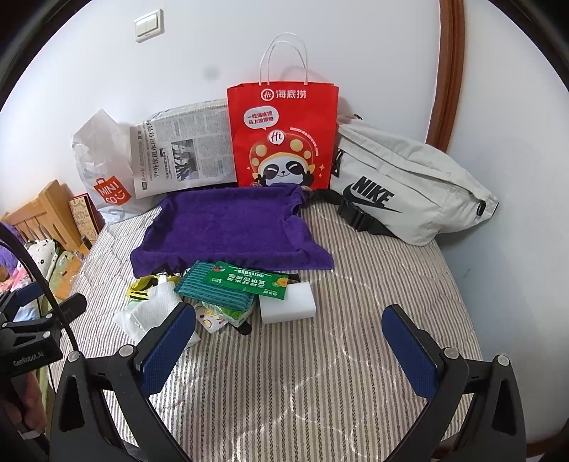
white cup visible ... no
can see the purple fabric tray ... yes
red paper bag pixel ... (285, 135)
Euclidean distance the spot at pixel (429, 213) to the spot at pixel (423, 406) ... 33.6 cm
